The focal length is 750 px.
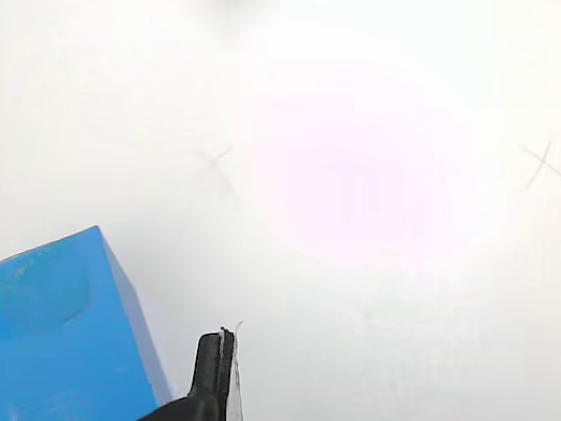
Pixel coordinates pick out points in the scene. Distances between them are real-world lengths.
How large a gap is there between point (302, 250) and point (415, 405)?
0.185ft

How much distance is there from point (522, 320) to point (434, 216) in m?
0.042

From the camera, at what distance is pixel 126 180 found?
0.227m

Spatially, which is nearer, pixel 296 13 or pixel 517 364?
pixel 517 364

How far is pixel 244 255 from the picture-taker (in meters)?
0.218

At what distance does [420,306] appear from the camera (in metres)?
0.212

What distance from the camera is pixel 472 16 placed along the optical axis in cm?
25.5

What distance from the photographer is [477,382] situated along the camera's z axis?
7.99 inches

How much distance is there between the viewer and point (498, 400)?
201 mm

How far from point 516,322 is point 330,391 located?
59 millimetres

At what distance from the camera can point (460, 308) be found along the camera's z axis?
212 millimetres

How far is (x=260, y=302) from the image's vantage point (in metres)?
0.212

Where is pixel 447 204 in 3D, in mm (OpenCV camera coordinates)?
(51, -2, 225)

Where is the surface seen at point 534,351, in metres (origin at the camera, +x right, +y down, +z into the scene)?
(0.075, 0.042, 0.207)

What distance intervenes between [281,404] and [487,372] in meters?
0.060

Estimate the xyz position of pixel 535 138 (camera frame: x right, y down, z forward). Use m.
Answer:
(0.085, -0.025, 0.235)

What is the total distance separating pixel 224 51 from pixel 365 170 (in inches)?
2.53

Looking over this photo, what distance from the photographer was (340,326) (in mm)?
210

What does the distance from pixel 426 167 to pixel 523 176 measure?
33mm
